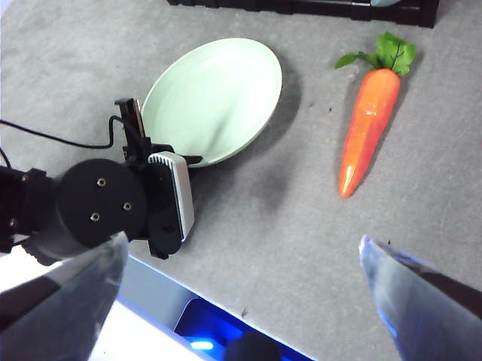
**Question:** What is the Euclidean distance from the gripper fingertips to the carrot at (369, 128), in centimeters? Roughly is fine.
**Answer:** 26

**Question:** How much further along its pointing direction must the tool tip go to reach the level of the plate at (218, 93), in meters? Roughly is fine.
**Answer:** 0.36

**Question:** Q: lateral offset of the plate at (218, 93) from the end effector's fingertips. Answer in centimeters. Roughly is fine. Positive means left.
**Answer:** 4

